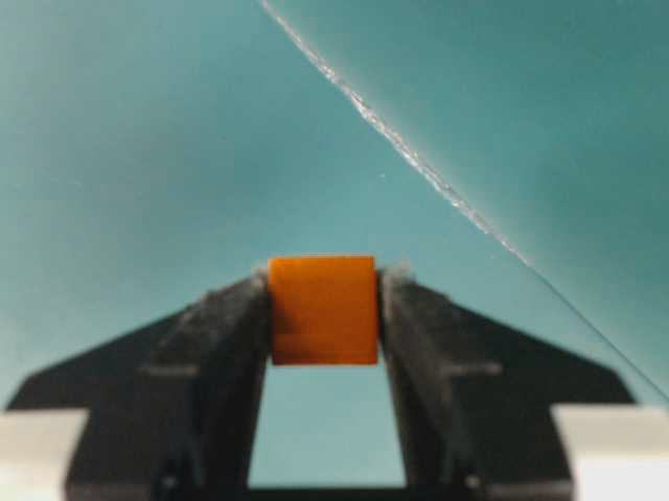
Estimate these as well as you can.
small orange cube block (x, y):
column 322, row 309
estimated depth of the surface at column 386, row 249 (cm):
30.7
